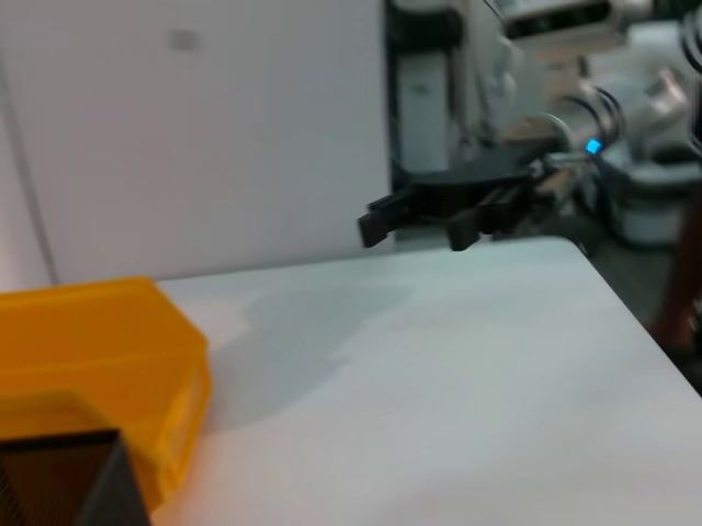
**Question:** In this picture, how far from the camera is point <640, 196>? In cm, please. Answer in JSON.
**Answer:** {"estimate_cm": 231.0}

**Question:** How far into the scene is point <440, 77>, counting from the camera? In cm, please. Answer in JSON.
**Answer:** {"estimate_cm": 245.0}

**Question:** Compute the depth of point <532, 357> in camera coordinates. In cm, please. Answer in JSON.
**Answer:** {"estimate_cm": 54.4}

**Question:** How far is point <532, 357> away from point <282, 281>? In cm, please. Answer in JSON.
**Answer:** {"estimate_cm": 30.6}

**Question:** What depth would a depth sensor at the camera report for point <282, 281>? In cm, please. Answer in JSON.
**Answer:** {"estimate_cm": 74.7}

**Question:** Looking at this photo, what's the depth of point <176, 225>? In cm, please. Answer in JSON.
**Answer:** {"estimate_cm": 77.8}

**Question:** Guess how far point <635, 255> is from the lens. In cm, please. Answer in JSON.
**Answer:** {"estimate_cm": 231.8}

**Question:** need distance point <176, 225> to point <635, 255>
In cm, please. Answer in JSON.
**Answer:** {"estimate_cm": 195.1}

